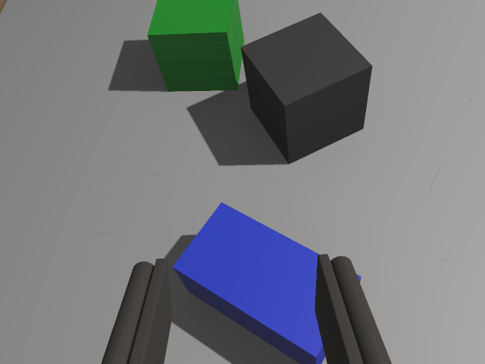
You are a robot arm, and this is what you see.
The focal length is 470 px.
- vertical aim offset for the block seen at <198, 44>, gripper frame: 29 mm up.
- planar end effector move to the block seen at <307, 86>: 31 mm to the right, 18 mm up.
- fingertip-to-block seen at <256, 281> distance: 73 mm.
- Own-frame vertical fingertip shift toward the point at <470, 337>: Down.
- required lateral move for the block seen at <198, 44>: Left.
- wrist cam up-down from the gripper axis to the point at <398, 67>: 14 mm up.
